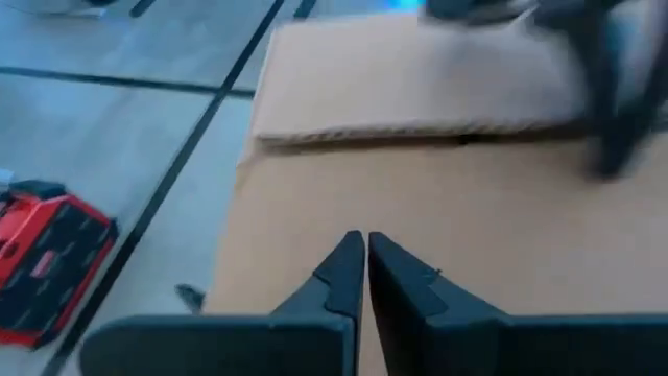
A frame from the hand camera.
1. Figure out whether the surface at [103, 280] or the surface at [175, 120] is nearer the camera.
(A) the surface at [103, 280]
(B) the surface at [175, 120]
A
2. Figure out whether the surface at [288, 336] or the surface at [129, 295] is nearer the camera.
(A) the surface at [288, 336]
(B) the surface at [129, 295]
A
3. Figure out whether the surface at [81, 309] or the surface at [151, 156] is nearer the camera.
(A) the surface at [81, 309]
(B) the surface at [151, 156]
A
4. Quick one: depth of the surface at [534, 326]?
(A) 0.1 feet
(B) 0.3 feet
(C) 0.2 feet
A
